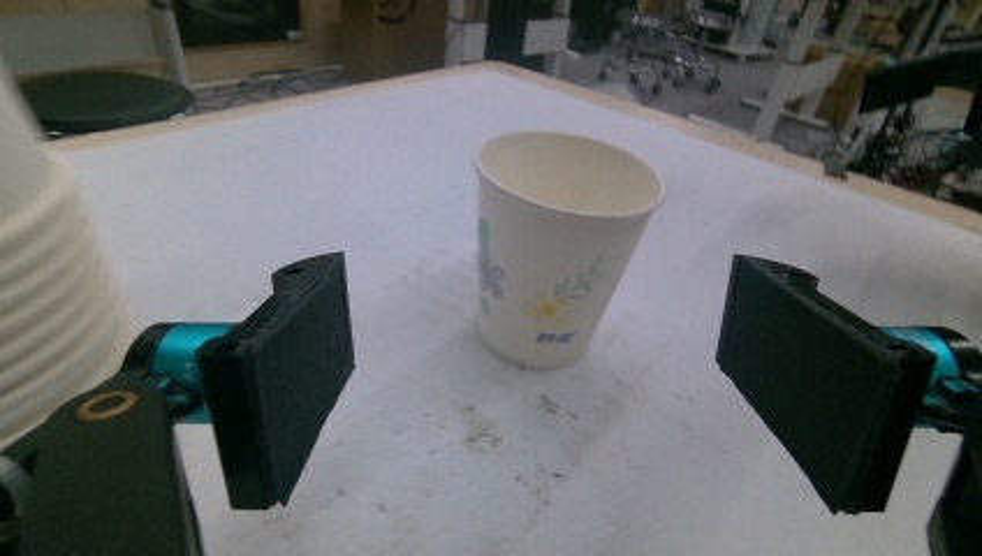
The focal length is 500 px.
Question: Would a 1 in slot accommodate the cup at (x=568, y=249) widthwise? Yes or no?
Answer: No

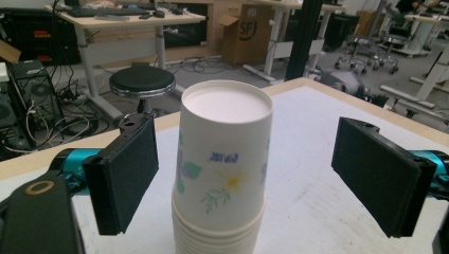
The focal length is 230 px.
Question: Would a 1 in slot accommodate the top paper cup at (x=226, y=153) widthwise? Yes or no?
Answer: No

